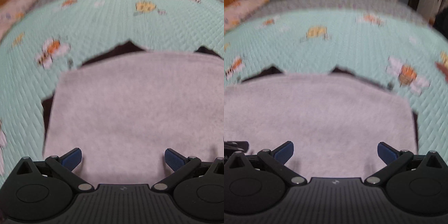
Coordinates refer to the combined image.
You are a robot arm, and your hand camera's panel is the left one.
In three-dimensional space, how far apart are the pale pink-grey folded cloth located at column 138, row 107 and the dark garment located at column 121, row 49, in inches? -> about 4.8 inches
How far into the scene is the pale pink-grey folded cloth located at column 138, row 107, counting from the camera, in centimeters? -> about 18.8 centimeters
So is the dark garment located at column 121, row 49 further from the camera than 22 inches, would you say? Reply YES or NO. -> NO
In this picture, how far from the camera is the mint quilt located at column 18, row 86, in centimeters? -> about 29.1 centimeters
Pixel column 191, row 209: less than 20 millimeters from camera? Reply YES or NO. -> NO
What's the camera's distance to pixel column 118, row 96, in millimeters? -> about 200 millimeters
